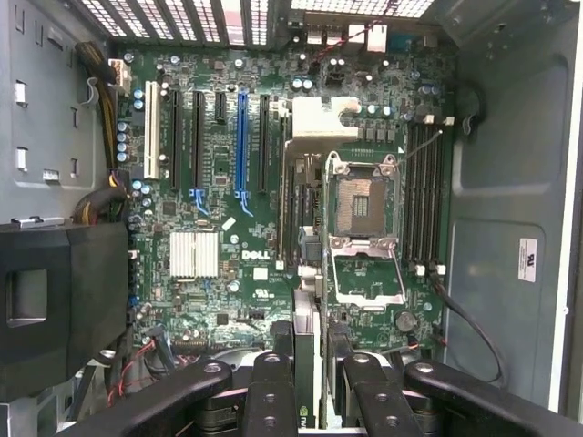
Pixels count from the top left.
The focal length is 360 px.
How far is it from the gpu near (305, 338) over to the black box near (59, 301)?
~171 mm

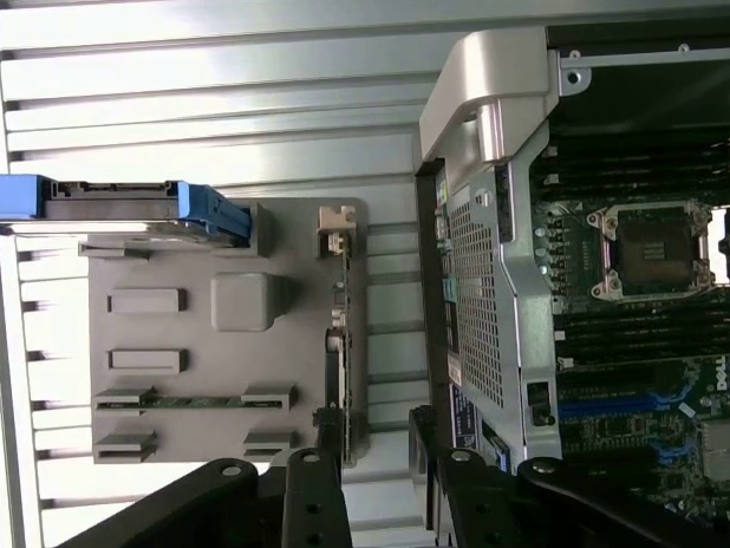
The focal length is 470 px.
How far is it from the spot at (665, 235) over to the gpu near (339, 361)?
~271 mm

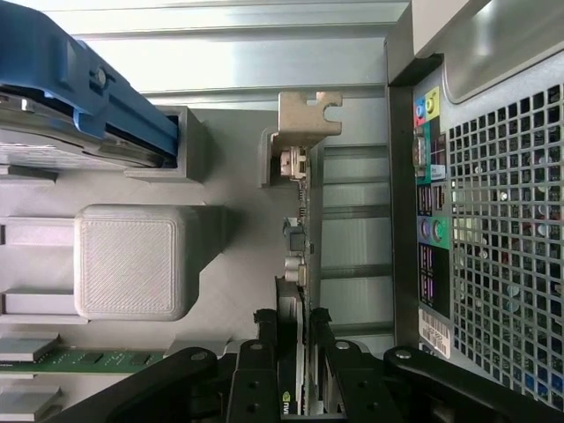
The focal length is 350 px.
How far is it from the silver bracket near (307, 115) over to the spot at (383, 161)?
~125 mm

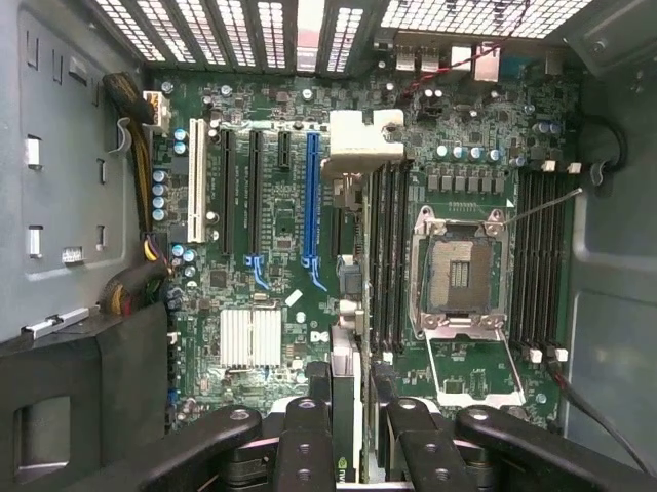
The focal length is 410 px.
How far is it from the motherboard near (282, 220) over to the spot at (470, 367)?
~186 mm

